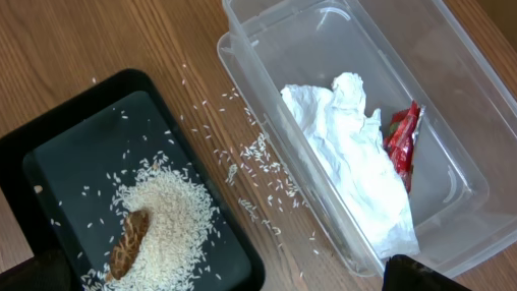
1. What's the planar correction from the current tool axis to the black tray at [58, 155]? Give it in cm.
left 19.4 cm and down 9.7 cm
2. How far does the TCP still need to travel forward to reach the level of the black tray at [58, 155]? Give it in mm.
266 mm
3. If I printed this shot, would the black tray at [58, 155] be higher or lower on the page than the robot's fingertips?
higher
